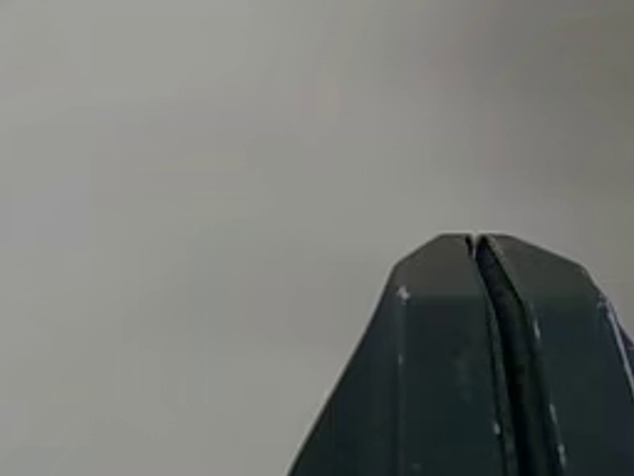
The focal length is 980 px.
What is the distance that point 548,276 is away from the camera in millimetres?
75

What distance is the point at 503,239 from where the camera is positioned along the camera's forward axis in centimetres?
8.4

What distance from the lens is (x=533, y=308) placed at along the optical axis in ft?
0.234

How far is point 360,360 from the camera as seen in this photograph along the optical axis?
2.83 inches

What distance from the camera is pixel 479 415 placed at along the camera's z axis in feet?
0.212

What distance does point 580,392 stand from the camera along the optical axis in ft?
0.212

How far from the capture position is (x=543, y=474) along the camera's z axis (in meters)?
0.061
